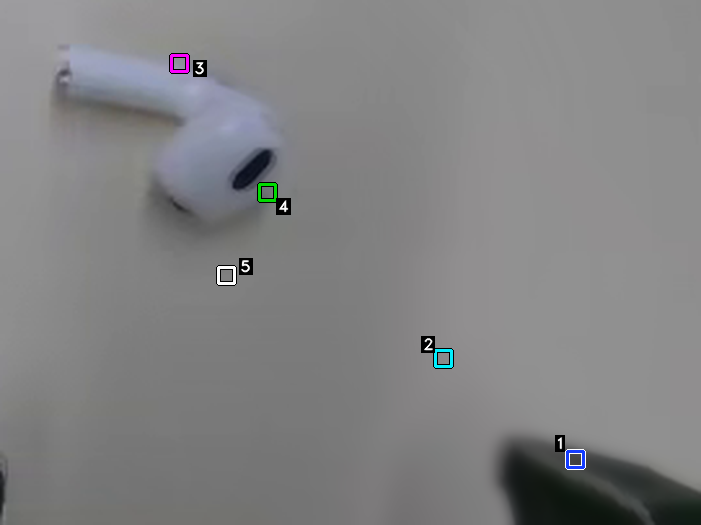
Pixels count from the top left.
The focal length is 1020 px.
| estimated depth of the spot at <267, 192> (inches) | 5.2 |
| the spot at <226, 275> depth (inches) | 5.1 |
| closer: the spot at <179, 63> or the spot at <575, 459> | spot at <575, 459> |
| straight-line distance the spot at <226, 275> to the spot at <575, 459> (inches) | 2.0 |
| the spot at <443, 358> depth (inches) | 5.3 |
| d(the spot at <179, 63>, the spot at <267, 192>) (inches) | 0.8 |
